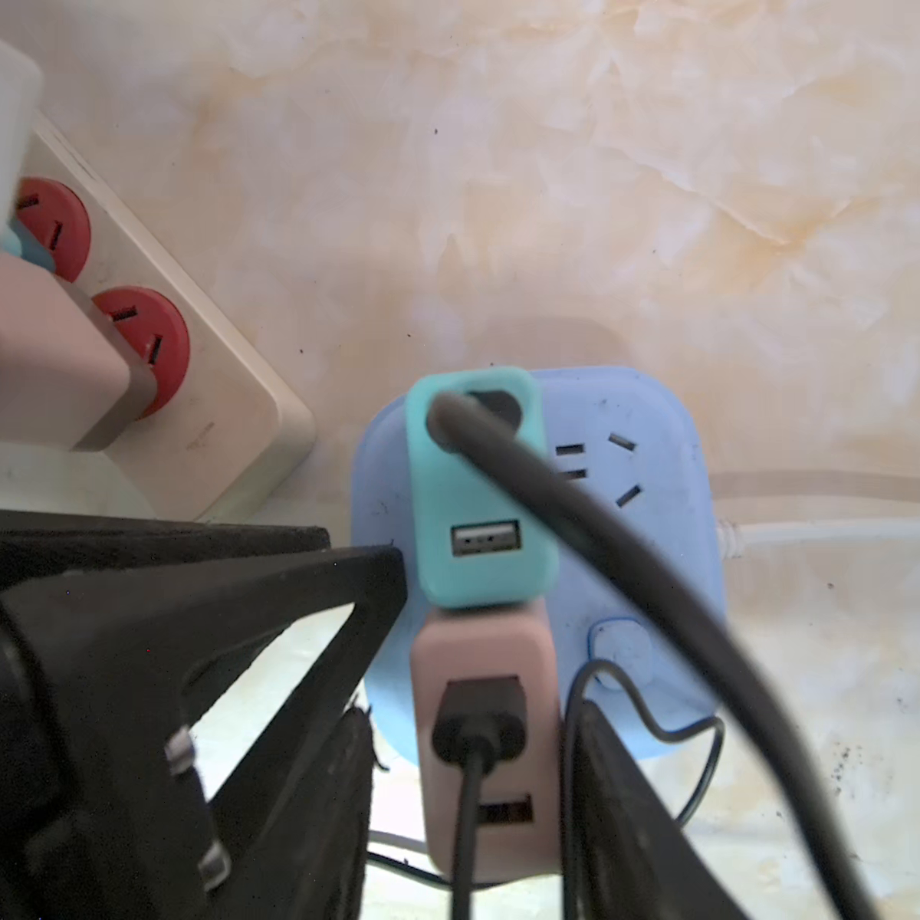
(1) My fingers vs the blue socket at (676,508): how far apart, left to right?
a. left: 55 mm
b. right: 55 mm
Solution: b
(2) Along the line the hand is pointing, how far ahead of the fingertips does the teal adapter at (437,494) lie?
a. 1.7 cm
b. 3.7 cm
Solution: a
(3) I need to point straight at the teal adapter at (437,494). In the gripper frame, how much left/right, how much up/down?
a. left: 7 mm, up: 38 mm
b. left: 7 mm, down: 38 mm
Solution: a
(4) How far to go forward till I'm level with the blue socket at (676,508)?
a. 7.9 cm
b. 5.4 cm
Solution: b
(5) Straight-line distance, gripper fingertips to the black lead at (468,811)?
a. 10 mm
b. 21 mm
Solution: b
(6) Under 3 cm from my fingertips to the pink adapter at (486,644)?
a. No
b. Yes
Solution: b
